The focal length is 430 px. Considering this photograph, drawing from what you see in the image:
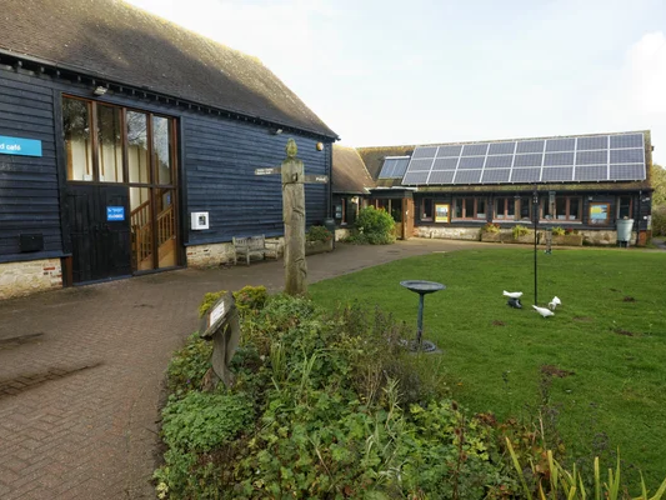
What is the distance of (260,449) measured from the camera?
3.39 m

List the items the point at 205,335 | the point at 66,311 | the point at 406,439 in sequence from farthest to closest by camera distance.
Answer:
the point at 66,311 → the point at 205,335 → the point at 406,439

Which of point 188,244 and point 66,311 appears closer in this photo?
point 66,311

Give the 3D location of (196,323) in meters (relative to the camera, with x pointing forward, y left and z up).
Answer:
(7.50, 2.41, -1.29)

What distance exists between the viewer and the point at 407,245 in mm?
22352

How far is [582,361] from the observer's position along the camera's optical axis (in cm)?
548

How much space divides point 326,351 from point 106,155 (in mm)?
9790

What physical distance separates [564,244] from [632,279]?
38.2 feet

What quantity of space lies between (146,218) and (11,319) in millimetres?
5783

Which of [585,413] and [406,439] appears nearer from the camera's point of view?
[406,439]

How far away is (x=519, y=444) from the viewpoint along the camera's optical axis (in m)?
3.20

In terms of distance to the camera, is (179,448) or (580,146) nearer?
(179,448)

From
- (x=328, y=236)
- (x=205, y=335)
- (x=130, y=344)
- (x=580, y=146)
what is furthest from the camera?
(x=580, y=146)

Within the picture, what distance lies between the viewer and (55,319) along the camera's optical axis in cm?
769

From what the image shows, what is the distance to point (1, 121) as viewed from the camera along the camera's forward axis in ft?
29.4

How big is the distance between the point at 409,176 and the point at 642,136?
12.8 meters

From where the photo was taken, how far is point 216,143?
1417 cm

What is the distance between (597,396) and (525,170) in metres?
22.4

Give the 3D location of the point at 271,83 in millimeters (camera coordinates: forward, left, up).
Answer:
(19775, 2856, 7755)

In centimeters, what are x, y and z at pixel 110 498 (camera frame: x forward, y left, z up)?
(305, 160, -179)

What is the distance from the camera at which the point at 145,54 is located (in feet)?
43.1

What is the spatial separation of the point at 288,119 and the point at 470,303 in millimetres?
11551

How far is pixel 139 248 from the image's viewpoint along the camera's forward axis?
12.8 m
